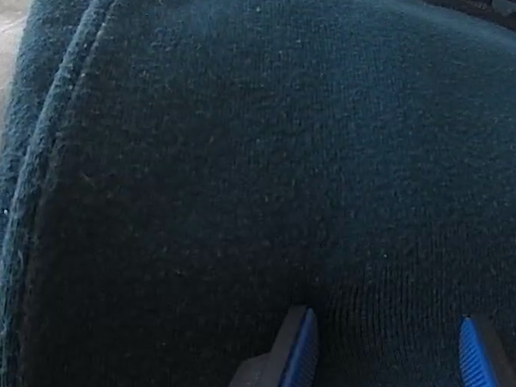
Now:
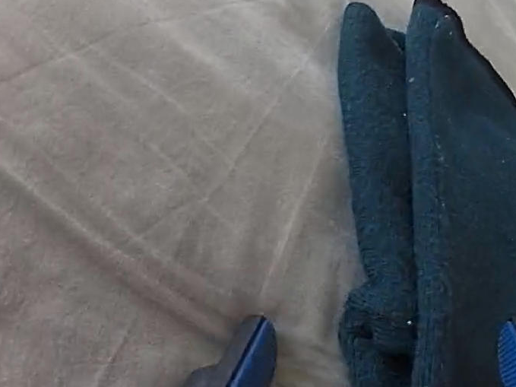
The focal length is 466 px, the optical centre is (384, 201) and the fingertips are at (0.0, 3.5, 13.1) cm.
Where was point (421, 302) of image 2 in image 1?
[17, 185]
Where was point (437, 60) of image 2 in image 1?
out of view
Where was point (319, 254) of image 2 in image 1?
out of view
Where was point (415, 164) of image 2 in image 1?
[67, 54]
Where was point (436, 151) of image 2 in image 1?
[97, 30]
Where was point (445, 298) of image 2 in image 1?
[43, 171]
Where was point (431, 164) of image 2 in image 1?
[84, 45]
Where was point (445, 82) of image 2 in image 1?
out of view
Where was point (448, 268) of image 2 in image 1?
[64, 138]
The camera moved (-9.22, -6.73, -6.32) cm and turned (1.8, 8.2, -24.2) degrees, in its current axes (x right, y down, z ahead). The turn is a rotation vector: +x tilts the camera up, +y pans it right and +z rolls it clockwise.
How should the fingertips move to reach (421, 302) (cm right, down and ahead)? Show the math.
In image 1: (17, 185)
Lens distortion: too large to triangulate
Depth by eye ≈ 13.4 cm
Right of the camera = (x - centre x) · depth / focal length = (421 - 384) · 13.4 / 466 = 1.1 cm
Down from the camera = (y - centre y) · depth / focal length = (302 - 201) · 13.4 / 466 = 2.9 cm
From the fingertips = (right, down, depth) - fingertips = (1.1, 2.9, 13.4) - (0.0, 3.5, 13.1) = (1.1, -0.6, 0.3) cm
If I closed now, would that point be between the fingertips? yes
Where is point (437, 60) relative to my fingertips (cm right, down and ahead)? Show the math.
In image 1: out of view, so can't triangulate
Depth by eye ≈ 20.7 cm
Right of the camera ≈ 2.4 cm
Down from the camera ≈ -6.5 cm
From the fingertips = (right, down, depth) - fingertips = (2.4, -6.5, 20.7) - (0.0, 3.5, 13.1) = (2.4, -10.0, 7.6) cm
If I closed now, would that point be between the fingertips? no
